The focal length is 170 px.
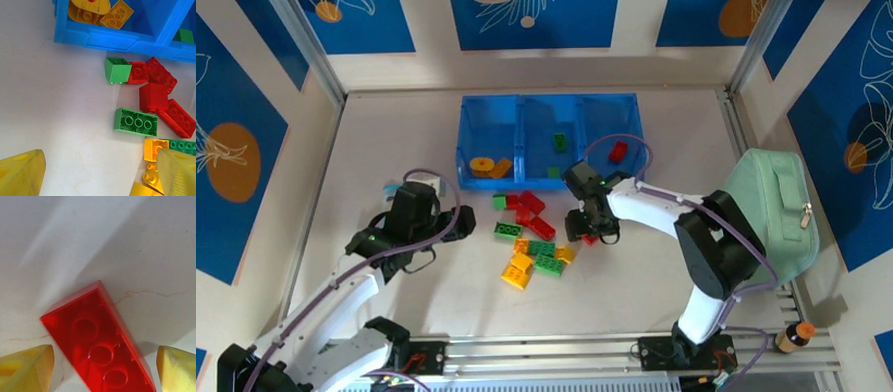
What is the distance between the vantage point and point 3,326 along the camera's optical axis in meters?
0.109

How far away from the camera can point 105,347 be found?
87 millimetres

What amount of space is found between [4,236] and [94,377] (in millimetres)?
90

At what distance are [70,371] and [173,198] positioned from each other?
11.9 cm

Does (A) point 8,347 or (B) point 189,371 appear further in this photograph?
(A) point 8,347

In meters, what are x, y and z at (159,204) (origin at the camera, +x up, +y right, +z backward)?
(0.044, 0.030, -0.081)

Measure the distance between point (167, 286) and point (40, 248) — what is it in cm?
7.3

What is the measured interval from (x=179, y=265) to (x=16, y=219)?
0.090 m

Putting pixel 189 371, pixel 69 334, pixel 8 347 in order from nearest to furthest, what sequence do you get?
1. pixel 189 371
2. pixel 69 334
3. pixel 8 347

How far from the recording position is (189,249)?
8.6 cm

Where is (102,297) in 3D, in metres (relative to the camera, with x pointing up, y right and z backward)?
(-0.002, 0.002, -0.080)

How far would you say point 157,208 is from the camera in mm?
82

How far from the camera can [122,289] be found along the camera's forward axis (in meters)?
0.095

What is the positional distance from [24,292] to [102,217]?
0.061 m

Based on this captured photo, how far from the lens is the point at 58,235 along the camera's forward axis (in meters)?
0.089

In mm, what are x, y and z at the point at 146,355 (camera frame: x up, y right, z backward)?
(-39, 31, -106)

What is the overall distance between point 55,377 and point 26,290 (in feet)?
0.209

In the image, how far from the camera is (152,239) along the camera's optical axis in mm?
86

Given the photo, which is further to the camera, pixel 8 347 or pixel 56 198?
pixel 8 347

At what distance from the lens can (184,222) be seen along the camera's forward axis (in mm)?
82

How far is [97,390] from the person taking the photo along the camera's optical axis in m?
0.095

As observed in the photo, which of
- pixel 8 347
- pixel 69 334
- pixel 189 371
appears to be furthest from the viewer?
pixel 8 347
